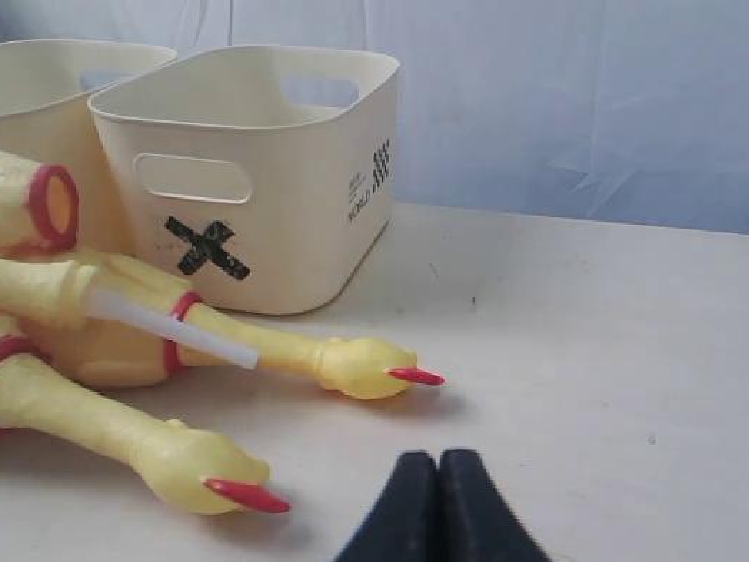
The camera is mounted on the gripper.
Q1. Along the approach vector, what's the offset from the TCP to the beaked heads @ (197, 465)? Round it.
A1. Around 7 inches.

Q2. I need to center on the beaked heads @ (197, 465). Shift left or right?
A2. Left.

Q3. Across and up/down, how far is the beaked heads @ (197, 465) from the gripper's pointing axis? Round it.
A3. Left: 4 inches / down: 4 inches.

